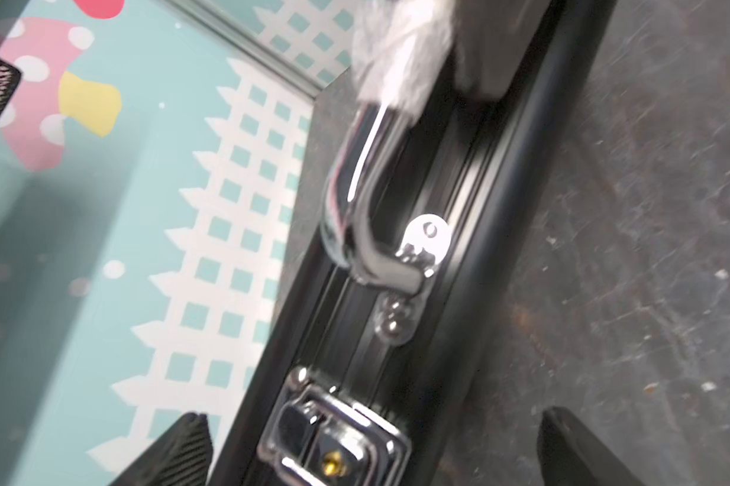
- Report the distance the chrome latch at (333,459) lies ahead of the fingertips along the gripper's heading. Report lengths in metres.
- About 0.007 m.
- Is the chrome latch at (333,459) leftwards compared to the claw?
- Yes.
